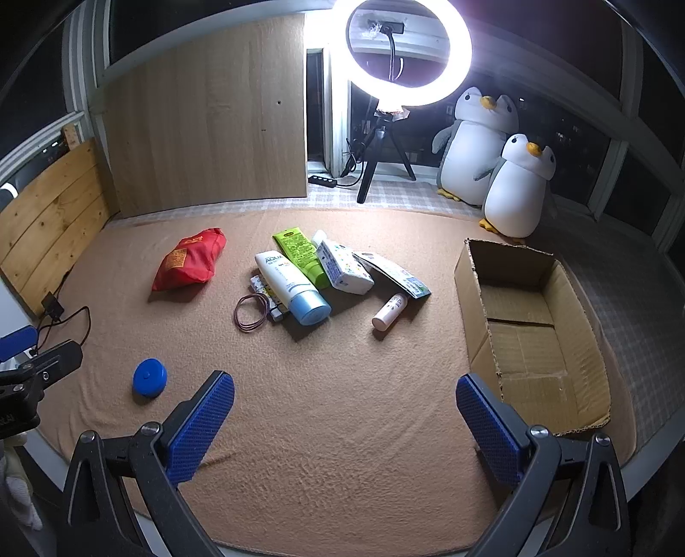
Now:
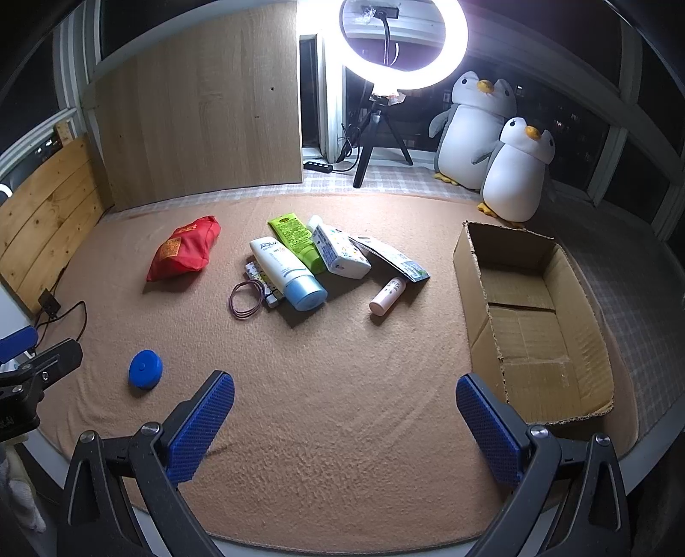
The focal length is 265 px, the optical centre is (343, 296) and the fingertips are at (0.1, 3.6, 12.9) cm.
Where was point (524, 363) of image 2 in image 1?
[523, 378]
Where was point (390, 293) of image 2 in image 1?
[392, 309]
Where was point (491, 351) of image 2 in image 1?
[490, 367]
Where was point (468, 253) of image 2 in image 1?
[469, 270]
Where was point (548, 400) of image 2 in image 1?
[546, 415]
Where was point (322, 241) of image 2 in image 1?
[326, 257]
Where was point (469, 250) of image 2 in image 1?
[470, 267]
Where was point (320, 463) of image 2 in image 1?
[322, 473]
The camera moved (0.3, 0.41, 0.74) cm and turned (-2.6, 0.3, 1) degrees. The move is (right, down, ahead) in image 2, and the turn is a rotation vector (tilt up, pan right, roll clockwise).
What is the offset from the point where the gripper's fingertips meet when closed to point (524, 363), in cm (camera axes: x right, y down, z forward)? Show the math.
Match in image 1: (523, 378)
Lens distortion: too large to triangulate
Depth: about 24.6 cm
Right of the camera: about 20.9 cm
Down from the camera: about 7.7 cm
From the fingertips = (right, down, depth) - fingertips = (20.9, 7.7, 24.6) - (0.1, 3.6, 12.9) = (20.8, 4.1, 11.7) cm
Between the fingers? no
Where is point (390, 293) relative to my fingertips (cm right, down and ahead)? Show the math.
Match in image 1: (392, 309)
Lens distortion: small
Without the rotation = (392, 309) rotated by (2.6, -0.3, -1) degrees = (391, 296)
Shift in y = 296 - 293 = 3 px, too small to triangulate
Depth: about 29.6 cm
Right of the camera = (x - centre x) * depth / focal length = (390 - 343) * 29.6 / 265 = 5.2 cm
Down from the camera = (y - centre y) * depth / focal length = (293 - 296) * 29.6 / 265 = -0.3 cm
From the fingertips = (right, down, depth) - fingertips = (5.2, -0.3, 29.6) - (0.1, 3.6, 12.9) = (5.1, -3.9, 16.7) cm
Between the fingers? no
